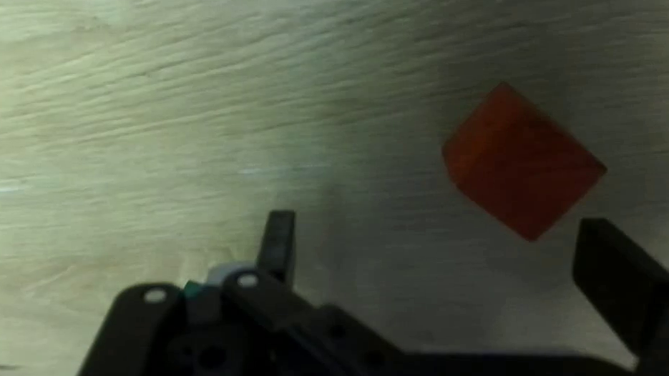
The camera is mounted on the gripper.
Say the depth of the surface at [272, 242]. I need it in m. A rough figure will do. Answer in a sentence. The camera is 0.14 meters from the surface at [272, 242].
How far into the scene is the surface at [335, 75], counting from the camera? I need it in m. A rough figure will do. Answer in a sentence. The camera is 0.22 meters from the surface at [335, 75].
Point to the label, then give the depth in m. The camera can't see the label from here.
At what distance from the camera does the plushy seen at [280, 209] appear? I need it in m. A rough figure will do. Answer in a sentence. I can't tell, because I don't see any plushy.
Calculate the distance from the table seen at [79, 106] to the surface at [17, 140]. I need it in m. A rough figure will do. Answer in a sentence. It comes to 0.04 meters.
